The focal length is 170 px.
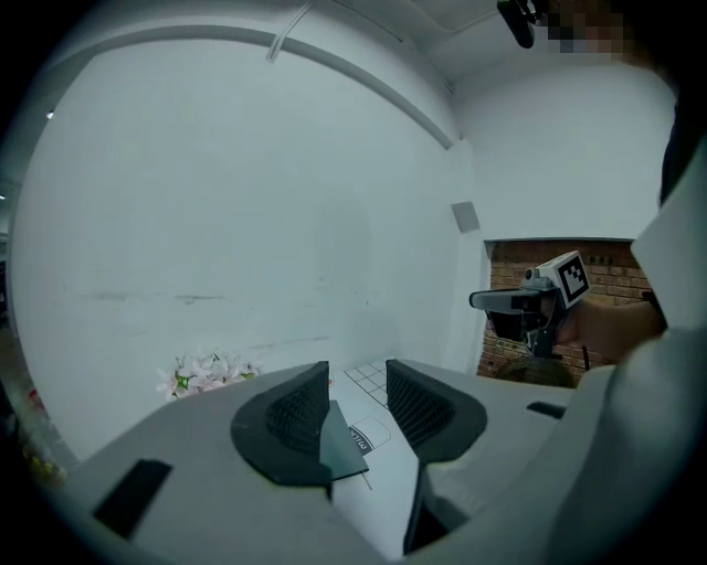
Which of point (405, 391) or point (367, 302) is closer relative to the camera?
point (405, 391)

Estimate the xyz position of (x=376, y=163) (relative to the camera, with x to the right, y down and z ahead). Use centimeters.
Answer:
(9.4, -51.5, 64.1)

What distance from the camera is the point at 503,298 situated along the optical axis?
19.4cm

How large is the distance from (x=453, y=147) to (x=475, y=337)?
1.464m

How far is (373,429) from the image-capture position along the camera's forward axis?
0.333 metres

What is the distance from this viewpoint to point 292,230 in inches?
19.20

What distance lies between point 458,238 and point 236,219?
1.301 m

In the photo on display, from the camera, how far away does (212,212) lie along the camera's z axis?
0.357 meters

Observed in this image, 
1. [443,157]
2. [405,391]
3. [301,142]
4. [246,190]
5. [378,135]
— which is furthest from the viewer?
[443,157]

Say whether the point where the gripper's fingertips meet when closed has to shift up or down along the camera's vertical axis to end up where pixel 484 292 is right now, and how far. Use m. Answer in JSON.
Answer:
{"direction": "up", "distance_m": 0.035}

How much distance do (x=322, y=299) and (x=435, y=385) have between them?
51.3 cm

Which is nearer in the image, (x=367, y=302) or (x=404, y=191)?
(x=367, y=302)

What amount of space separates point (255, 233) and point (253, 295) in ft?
0.590

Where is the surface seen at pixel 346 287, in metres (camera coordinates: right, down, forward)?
(-0.031, 0.024, 0.608)

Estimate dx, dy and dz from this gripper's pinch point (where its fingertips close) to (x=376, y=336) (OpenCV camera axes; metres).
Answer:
(0.085, 0.186, 0.588)

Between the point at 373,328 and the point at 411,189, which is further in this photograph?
the point at 411,189

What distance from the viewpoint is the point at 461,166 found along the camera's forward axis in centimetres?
97.4

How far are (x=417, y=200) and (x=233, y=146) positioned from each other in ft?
2.706

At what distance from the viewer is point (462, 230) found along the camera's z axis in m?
1.079

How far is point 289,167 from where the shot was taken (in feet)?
1.496

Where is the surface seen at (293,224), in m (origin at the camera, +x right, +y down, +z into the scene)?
(-0.191, -0.176, 0.487)

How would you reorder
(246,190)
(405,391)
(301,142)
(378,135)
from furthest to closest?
(378,135), (301,142), (246,190), (405,391)

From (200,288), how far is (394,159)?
0.938 metres

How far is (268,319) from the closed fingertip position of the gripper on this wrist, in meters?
0.452

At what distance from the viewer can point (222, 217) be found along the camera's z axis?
374 mm

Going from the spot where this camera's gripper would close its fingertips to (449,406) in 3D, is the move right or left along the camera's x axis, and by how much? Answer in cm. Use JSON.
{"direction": "right", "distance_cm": 3.2}

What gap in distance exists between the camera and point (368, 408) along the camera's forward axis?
40.8 cm
